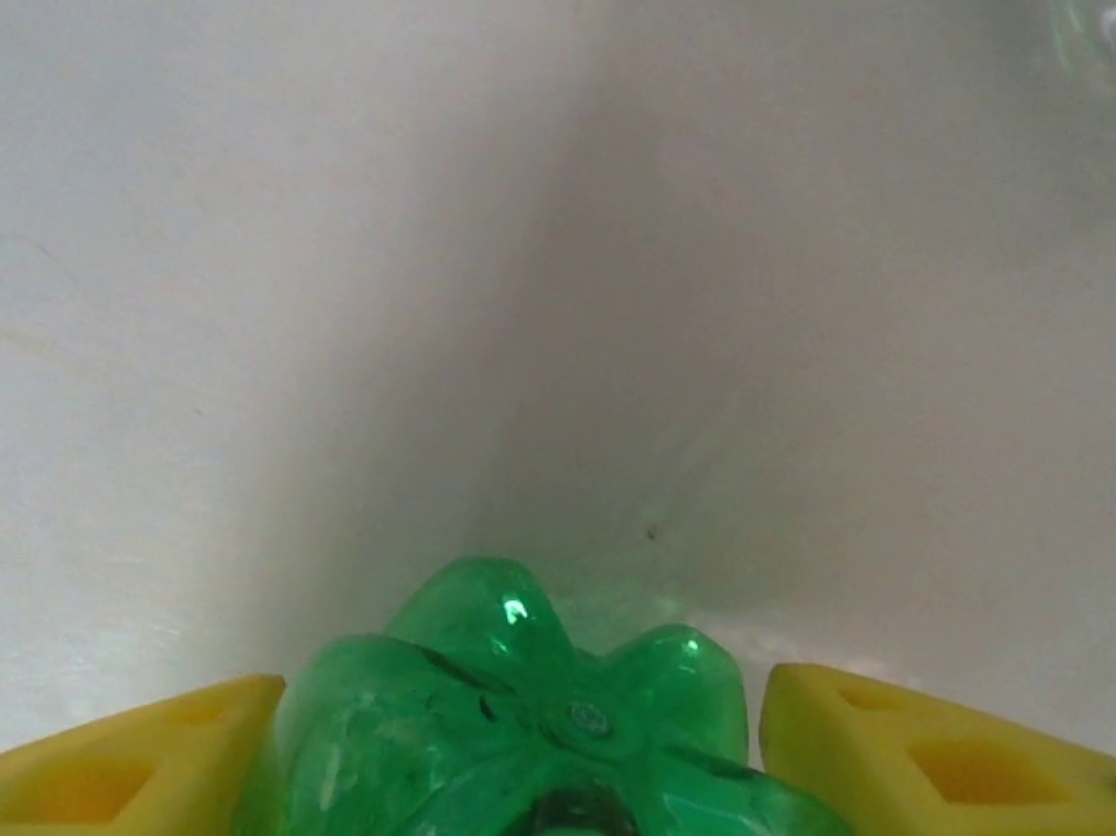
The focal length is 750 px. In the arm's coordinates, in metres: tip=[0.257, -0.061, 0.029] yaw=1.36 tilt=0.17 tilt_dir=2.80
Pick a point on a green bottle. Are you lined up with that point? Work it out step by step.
Green bottle: at (459, 745)
Where the gripper would land: (526, 648)
Gap right in the picture ≈ -0.007 m
Gap up in the picture ≈ 0.015 m (measured in the arm's xy plane; from this camera angle, the point appears below the landing spot)
Picture right, in the arm's axes = (cos(yaw), sin(yaw)) = (cos(1.36), sin(1.36)) = (0.209, 0.978)
Picture up, in the arm's axes = (-sin(yaw), cos(yaw)) = (-0.978, 0.209)
Move = gap right * picture right + gap up * picture up = -0.007 * (0.209, 0.978) + 0.015 * (-0.978, 0.209) = (-0.016, -0.004) m
Target = tip + move = (0.257, -0.061) + (-0.016, -0.004) = (0.241, -0.065) m
Distance to move = sqrt((-0.016)^2 + (-0.004)^2) = 0.016 m
Lined up (within 0.02 m)? 0.016 < 0.02, so yes
